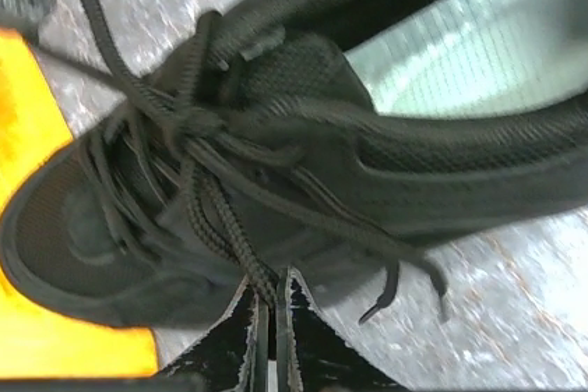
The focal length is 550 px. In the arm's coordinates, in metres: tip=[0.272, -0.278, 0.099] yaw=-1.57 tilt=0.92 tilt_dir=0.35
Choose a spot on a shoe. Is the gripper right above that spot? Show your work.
Shoe: at (495, 59)
Going straight down, the gripper lands at: (365, 251)
Gap right in the image: about 0.053 m
Gap up in the image: about 0.064 m
Image right, in the arm's axes = (cos(yaw), sin(yaw)) = (cos(-1.57), sin(-1.57)) = (0.001, -1.000)
Image up, in the arm's axes = (-sin(yaw), cos(yaw)) = (1.000, 0.001)
Move = gap right * image right + gap up * image up = 0.053 * (0.001, -1.000) + 0.064 * (1.000, 0.001) = (0.064, -0.053) m
Goal = tip + move = (0.272, -0.278) + (0.064, -0.053) = (0.336, -0.331) m
Length of the move = sqrt(0.064^2 + (-0.053)^2) = 0.083 m
Lined up (within 0.02 m)? 0.083 >= 0.02, so no
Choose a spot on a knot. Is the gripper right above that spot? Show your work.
Knot: at (192, 122)
Going straight down, the gripper lands at: (365, 251)
Gap right in the image: about -0.004 m
Gap up in the image: about 0.039 m
Image right, in the arm's axes = (cos(yaw), sin(yaw)) = (cos(-1.57), sin(-1.57)) = (0.001, -1.000)
Image up, in the arm's axes = (-sin(yaw), cos(yaw)) = (1.000, 0.001)
Move = gap right * image right + gap up * image up = -0.004 * (0.001, -1.000) + 0.039 * (1.000, 0.001) = (0.039, 0.004) m
Goal = tip + move = (0.272, -0.278) + (0.039, 0.004) = (0.311, -0.274) m
Length of the move = sqrt(0.039^2 + 0.004^2) = 0.039 m
Lined up (within 0.02 m)? 0.039 >= 0.02, so no
